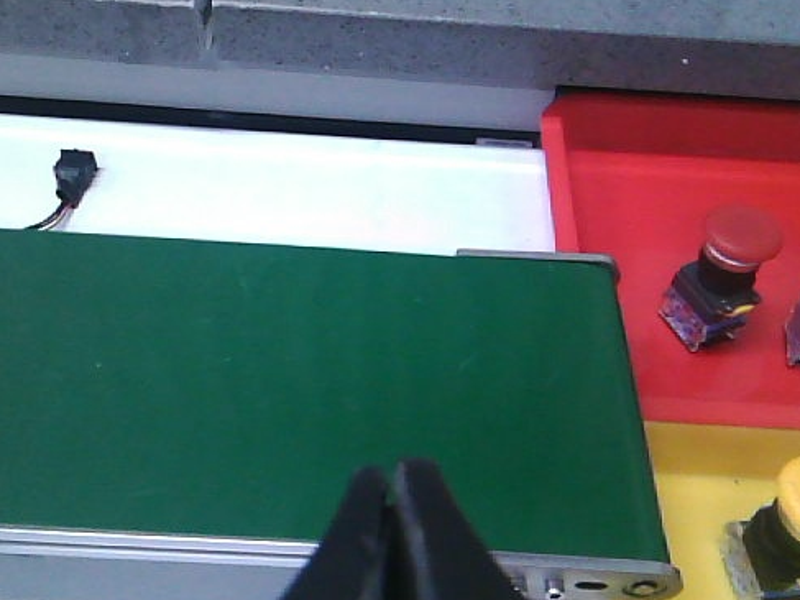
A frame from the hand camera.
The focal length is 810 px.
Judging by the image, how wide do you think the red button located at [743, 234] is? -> 3.4 cm
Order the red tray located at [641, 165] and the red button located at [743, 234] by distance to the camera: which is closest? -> the red button
